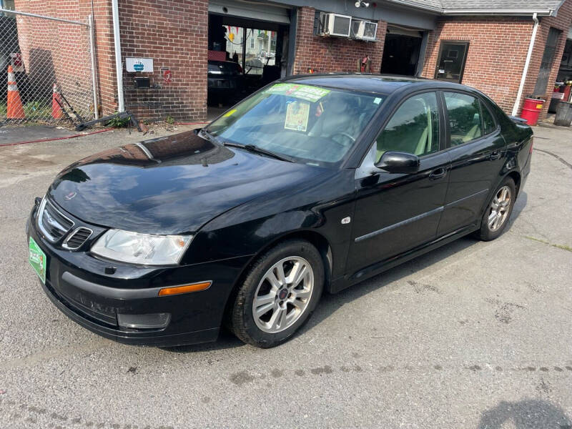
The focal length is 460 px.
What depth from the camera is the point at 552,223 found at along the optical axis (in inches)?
230

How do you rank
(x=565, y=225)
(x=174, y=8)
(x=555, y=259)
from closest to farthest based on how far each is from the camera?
(x=555, y=259)
(x=565, y=225)
(x=174, y=8)

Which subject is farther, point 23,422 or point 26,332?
point 26,332

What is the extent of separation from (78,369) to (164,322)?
647mm

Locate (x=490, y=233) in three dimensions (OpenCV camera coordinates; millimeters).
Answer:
(2200, 203, 4984)

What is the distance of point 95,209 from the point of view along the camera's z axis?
2.63 metres

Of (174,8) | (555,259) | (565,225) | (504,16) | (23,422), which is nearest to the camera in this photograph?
(23,422)

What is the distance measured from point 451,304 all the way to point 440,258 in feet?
3.07

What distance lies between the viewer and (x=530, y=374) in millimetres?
2943

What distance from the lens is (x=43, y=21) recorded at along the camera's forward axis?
1127 cm

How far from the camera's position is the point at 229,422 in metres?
2.38

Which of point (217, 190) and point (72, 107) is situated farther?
point (72, 107)

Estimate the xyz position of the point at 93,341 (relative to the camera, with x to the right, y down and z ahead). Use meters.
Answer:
(-1.21, 0.80, 2.92)

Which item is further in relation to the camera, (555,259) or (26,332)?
(555,259)

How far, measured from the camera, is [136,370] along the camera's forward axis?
8.85 ft

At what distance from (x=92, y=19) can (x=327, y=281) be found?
8.08 m

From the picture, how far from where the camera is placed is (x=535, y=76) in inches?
590

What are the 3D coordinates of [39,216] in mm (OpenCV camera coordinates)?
(-1565, 11, 2949)

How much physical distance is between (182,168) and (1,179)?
3977 mm

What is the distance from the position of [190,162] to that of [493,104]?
333 centimetres

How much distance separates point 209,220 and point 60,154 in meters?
5.76

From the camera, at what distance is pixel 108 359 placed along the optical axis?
2.78 m

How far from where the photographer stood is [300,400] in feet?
8.45
